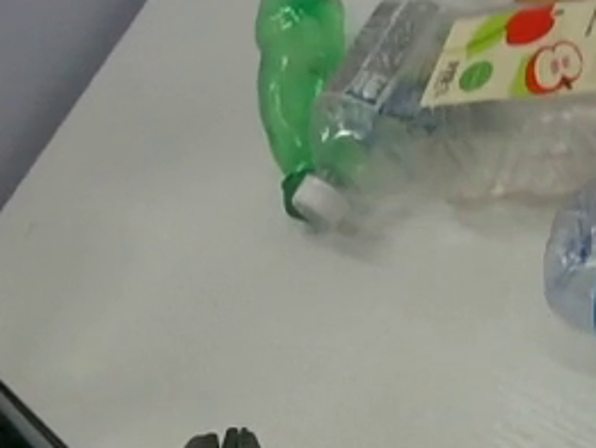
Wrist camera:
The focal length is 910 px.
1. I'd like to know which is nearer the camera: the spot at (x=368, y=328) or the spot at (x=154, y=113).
The spot at (x=368, y=328), it seems.
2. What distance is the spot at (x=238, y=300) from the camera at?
Roughly 56.3 cm.
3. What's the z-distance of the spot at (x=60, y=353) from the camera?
Depth: 65.3 cm.
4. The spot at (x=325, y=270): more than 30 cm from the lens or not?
Yes
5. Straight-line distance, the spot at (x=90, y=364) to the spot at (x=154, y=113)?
23.3 cm or so.
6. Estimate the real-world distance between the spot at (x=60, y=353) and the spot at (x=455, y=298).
Roughly 32.4 cm.
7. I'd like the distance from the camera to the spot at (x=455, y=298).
Looks like 46.0 cm.
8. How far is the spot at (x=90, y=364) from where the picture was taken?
62.2 cm.
